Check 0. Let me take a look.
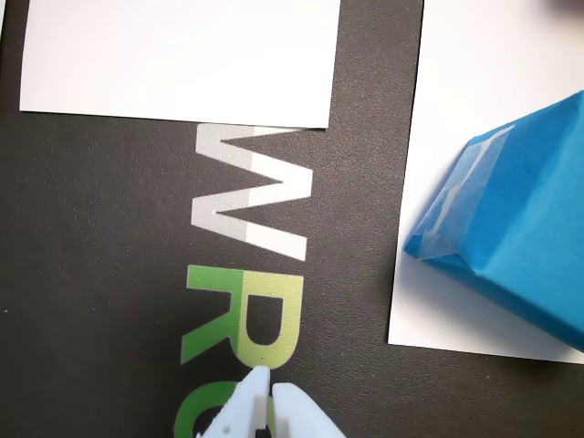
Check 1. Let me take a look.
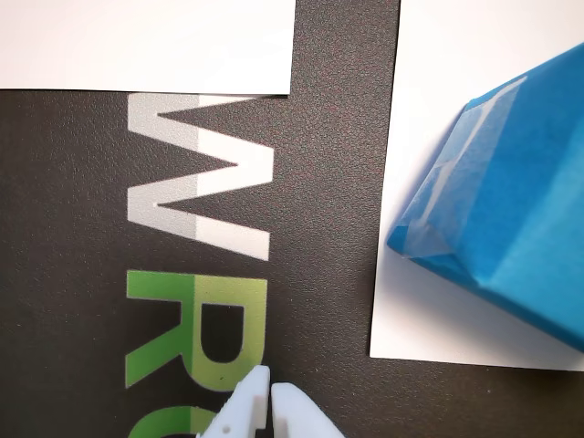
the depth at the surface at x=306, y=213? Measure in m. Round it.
The surface at x=306, y=213 sits 0.12 meters from the camera.
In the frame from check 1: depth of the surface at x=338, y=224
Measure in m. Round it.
Looking through the camera, the surface at x=338, y=224 is about 0.12 meters away.
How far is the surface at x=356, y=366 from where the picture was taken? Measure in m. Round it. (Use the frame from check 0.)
The surface at x=356, y=366 lies at roughly 0.13 meters from the camera.
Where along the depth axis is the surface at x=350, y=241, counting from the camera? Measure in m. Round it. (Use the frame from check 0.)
The surface at x=350, y=241 appears at a camera distance of 0.13 meters.
